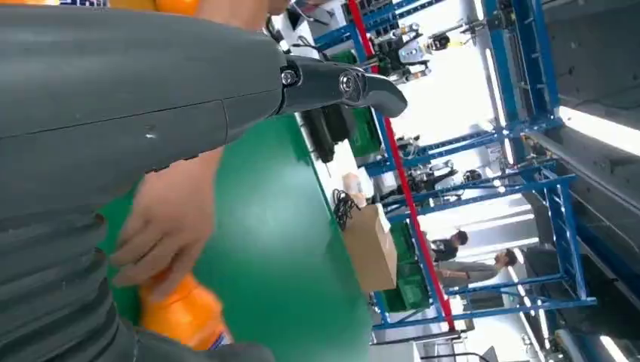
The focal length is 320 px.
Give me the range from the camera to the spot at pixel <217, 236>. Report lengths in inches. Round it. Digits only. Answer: 19
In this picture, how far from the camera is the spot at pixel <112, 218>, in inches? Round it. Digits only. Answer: 13
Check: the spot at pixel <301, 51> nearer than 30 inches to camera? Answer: No
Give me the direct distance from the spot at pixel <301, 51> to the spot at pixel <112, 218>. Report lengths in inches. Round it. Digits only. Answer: 36
